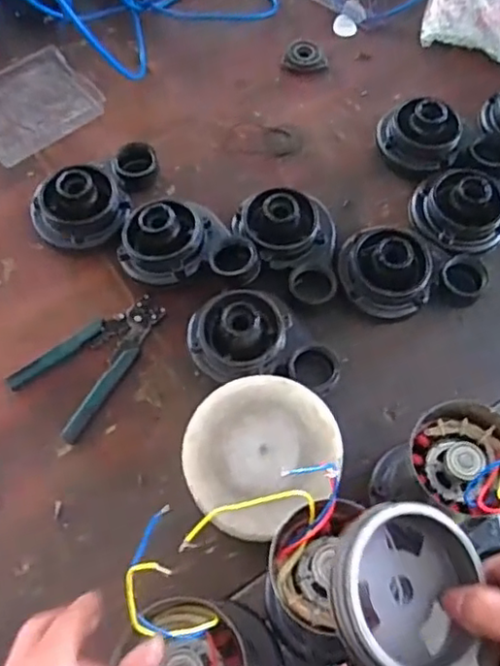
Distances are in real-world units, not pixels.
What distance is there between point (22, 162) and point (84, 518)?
0.480 metres

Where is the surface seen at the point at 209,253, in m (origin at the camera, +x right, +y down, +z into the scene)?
(-0.046, -0.090, 0.697)

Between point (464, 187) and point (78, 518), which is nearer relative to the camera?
point (78, 518)

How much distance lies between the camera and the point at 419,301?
69.3 cm

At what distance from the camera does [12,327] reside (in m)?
0.731

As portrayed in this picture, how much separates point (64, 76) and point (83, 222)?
30.9 centimetres

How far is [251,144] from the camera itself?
2.732 ft

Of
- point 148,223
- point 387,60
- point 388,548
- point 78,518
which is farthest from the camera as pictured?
point 387,60

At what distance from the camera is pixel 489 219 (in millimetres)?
723

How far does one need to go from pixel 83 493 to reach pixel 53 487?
0.033 metres

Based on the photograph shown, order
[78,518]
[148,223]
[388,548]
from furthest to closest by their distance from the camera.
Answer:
[148,223], [78,518], [388,548]

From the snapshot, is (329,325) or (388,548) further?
(329,325)

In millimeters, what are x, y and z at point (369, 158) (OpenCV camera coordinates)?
(162, -238, 823)

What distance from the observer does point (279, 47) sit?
3.004ft

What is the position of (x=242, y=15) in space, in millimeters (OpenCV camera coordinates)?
(-12, -495, 942)

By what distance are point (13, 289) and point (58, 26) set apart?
0.426 meters

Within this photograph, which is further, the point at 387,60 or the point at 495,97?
the point at 387,60

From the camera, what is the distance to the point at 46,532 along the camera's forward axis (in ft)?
2.040

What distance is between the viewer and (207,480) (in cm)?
58.1

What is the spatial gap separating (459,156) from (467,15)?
10.38 inches

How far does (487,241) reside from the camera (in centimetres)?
72.9

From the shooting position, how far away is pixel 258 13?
0.938 m

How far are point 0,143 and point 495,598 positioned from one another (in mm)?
795
